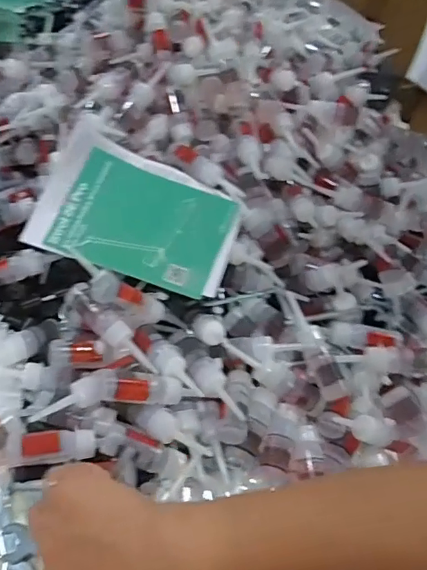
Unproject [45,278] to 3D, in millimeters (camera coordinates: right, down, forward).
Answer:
(-182, -7, 552)

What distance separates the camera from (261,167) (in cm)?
59.4

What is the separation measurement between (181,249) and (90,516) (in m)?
0.286

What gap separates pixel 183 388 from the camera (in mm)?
448

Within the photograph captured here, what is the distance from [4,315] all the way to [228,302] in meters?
0.237

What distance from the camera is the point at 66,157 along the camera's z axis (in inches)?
21.74

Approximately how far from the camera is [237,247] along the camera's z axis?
0.536m

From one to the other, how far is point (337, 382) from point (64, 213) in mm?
324

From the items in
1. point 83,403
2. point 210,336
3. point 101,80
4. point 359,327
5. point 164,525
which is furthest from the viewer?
point 101,80

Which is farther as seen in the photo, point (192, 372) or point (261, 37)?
point (261, 37)

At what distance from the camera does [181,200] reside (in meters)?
0.555

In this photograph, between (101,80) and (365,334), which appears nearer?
(365,334)

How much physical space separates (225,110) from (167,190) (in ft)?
0.570

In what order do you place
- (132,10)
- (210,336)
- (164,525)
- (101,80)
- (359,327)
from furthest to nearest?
1. (132,10)
2. (101,80)
3. (359,327)
4. (210,336)
5. (164,525)

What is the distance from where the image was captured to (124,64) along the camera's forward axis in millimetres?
654

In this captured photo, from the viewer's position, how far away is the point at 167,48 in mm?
645

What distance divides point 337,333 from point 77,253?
0.909 feet

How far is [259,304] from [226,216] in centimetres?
9.9

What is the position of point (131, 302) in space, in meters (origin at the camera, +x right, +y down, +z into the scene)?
(-0.078, 0.017, 0.484)

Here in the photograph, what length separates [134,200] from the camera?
21.83 inches

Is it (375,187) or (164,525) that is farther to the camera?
(375,187)

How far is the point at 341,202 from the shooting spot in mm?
633

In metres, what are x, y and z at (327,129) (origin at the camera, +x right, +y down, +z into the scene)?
(0.139, -0.190, 0.636)
